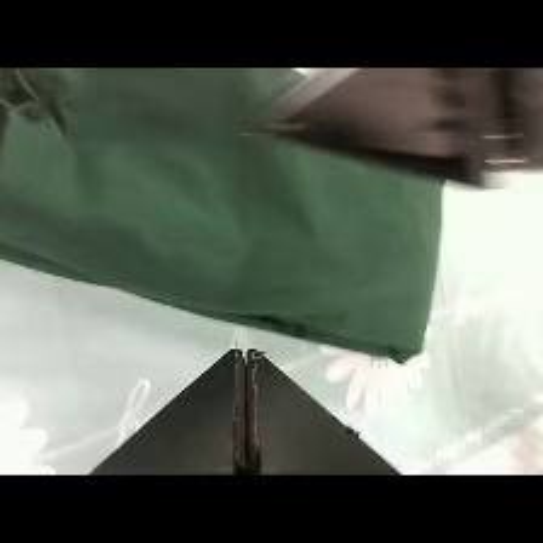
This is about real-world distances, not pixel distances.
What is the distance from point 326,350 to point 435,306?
4.84 inches

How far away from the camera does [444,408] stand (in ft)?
1.596

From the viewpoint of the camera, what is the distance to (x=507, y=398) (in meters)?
0.534

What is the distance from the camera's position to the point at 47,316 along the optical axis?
31.4 centimetres

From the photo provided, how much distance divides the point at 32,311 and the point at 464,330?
0.360 meters

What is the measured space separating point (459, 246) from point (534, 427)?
0.197m

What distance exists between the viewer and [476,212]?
20.61 inches

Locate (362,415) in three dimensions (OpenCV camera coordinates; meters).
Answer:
(0.082, 0.101, 0.437)

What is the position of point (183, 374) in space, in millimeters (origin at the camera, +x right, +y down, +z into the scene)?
(-43, 57, 357)

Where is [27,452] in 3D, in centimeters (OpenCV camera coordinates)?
(-11.8, 9.0, 30.5)

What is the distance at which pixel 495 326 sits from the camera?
1.742 ft

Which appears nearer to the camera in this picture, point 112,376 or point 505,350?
point 112,376

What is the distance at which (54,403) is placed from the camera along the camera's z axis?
1.028 feet

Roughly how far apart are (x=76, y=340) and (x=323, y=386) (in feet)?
0.597

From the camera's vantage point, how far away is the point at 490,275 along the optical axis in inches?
20.90

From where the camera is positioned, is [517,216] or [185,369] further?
[517,216]

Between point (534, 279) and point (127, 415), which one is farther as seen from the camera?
point (534, 279)

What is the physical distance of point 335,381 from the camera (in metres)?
0.425

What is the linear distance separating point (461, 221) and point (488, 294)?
7.3 cm

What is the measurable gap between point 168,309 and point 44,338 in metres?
0.074

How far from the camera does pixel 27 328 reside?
30.8 cm
